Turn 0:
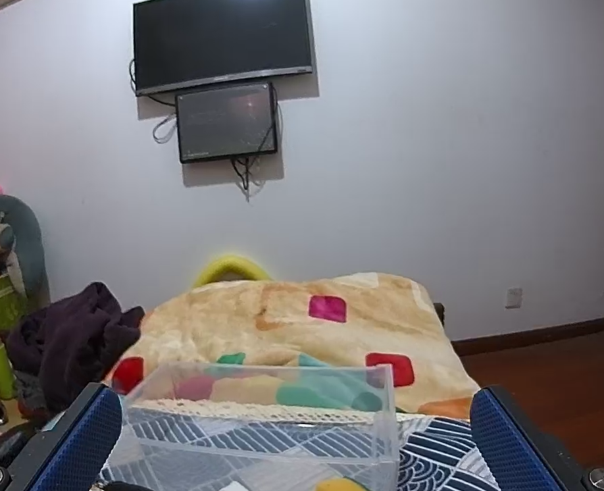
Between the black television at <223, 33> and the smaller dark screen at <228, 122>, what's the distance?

0.38 m

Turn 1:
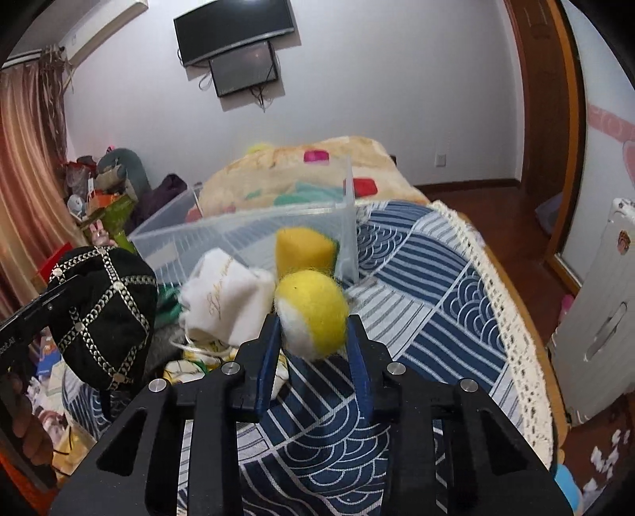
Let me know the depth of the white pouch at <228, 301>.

0.16 m

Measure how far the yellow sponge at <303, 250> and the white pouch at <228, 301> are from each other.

0.06 m

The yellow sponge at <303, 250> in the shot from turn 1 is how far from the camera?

0.16 m

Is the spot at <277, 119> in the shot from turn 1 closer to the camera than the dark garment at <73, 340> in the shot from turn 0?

No

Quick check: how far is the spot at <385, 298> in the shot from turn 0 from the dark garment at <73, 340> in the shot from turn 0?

0.71 m

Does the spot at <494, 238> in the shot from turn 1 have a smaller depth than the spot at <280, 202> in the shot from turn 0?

Yes

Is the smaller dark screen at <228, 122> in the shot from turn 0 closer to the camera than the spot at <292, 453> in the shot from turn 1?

No

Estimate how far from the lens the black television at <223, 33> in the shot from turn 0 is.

1.50 m

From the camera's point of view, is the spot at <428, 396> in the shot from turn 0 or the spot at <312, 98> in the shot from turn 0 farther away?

The spot at <312, 98> in the shot from turn 0

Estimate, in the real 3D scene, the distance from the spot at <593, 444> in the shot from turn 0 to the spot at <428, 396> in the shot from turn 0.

0.98 m

